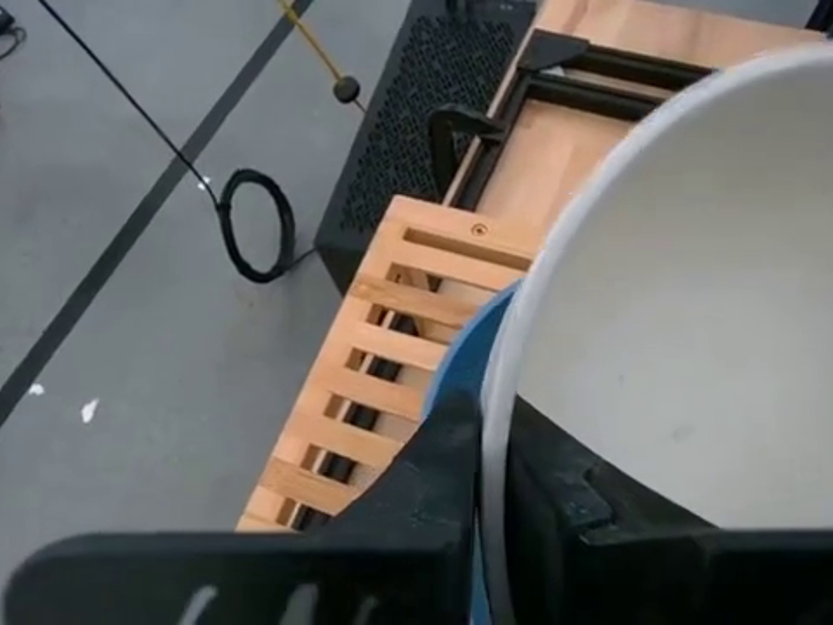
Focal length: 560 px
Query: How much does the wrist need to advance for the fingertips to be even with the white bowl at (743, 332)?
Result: 3.7 cm
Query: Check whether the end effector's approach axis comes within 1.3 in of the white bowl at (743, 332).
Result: no
